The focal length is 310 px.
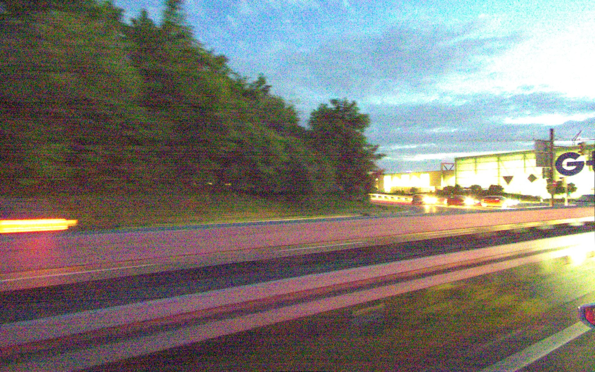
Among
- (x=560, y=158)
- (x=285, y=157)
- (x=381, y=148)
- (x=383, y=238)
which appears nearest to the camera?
(x=383, y=238)

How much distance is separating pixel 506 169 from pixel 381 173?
2525 inches

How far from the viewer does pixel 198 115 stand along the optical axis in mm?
20559

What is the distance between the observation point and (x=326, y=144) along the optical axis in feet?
82.5

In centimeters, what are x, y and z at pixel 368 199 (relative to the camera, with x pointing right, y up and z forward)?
(738, -118, 3278)

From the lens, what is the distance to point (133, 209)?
649 inches

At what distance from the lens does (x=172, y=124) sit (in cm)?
1891

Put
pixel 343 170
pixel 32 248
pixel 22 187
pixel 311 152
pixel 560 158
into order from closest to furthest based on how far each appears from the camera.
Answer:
pixel 32 248 → pixel 22 187 → pixel 311 152 → pixel 343 170 → pixel 560 158

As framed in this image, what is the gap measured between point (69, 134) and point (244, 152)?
32.0 feet

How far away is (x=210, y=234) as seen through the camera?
38.8ft

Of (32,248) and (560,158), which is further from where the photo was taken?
(560,158)

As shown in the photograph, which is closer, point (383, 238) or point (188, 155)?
point (383, 238)

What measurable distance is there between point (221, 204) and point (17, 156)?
10.6 m

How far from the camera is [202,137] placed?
19071mm

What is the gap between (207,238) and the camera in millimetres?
10741

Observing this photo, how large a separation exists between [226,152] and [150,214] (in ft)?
19.0

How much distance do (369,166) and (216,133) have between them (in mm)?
17803

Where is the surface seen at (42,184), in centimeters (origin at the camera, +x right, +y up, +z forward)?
(-1358, 16, 1610)

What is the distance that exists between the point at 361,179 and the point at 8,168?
27.2m

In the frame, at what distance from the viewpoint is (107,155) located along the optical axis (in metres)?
16.5

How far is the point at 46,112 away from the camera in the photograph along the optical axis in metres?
17.1

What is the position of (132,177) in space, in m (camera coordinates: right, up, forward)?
(-9.29, 0.60, 16.98)

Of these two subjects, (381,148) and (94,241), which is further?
(381,148)
